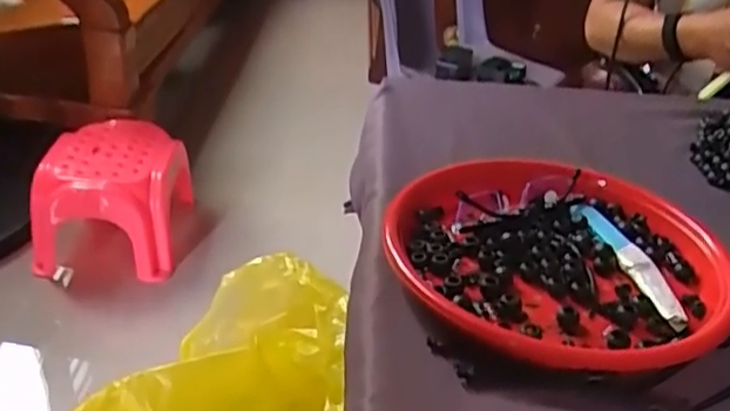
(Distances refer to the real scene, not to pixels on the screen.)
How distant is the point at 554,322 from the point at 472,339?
75 millimetres

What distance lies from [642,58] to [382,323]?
91.3 cm

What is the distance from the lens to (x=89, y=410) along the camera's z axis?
53.5 cm

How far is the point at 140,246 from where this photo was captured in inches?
51.30

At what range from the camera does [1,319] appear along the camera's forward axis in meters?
1.376

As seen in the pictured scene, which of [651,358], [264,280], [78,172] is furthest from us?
[78,172]

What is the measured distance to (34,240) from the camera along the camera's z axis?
1.350 meters

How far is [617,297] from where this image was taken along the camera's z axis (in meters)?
0.530

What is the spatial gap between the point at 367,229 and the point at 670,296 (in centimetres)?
25.1

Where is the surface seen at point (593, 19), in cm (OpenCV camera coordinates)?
(39.6, -32.3, 124.3)

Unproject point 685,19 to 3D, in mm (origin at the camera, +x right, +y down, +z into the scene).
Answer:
(471, -273, 1051)

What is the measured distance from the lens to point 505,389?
449 mm

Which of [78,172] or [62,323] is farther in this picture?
[62,323]

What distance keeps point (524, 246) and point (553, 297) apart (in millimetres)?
56

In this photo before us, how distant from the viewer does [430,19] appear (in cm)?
210.8

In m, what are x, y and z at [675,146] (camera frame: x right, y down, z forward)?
(0.352, -0.067, 0.812)

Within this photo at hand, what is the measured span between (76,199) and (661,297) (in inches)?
41.10

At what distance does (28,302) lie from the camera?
4.494 ft

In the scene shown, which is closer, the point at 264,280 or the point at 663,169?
the point at 264,280

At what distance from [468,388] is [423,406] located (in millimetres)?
39

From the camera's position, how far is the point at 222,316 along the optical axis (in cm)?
69.4

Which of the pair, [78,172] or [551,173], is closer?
[551,173]

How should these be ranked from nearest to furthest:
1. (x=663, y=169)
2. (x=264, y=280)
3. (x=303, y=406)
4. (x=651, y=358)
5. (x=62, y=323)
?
1. (x=651, y=358)
2. (x=303, y=406)
3. (x=264, y=280)
4. (x=663, y=169)
5. (x=62, y=323)
